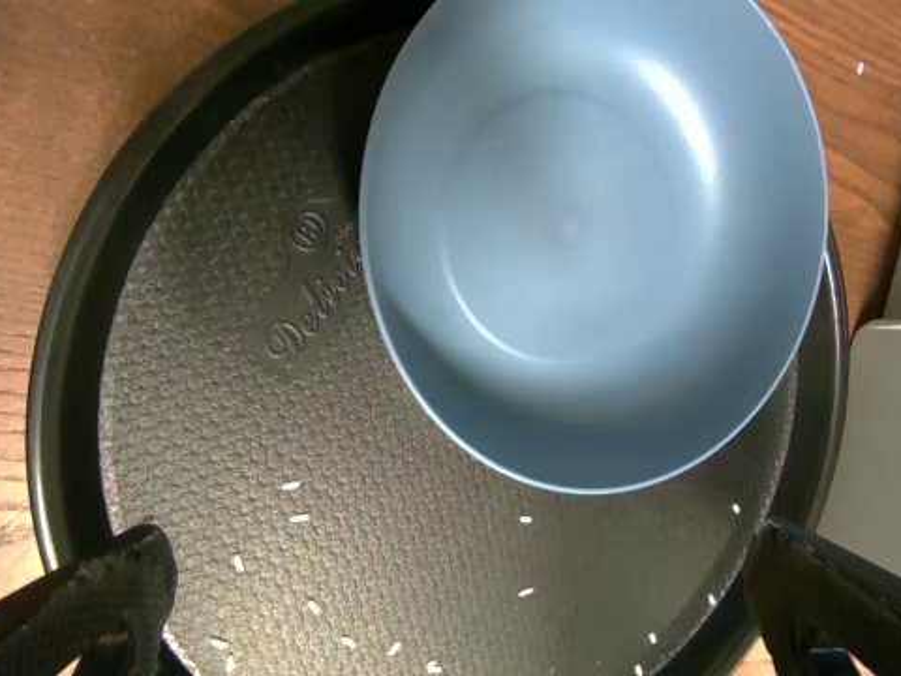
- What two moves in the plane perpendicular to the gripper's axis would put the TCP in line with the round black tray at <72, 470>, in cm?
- Left: 12.5 centimeters / down: 5.1 centimeters
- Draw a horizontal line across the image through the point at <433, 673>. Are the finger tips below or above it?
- Above
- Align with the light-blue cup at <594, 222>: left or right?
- Right
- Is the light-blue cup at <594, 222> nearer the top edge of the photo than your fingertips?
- Yes
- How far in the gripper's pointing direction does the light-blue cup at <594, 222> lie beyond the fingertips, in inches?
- About 7.6 inches
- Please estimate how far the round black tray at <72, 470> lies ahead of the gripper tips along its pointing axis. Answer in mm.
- About 85 millimeters
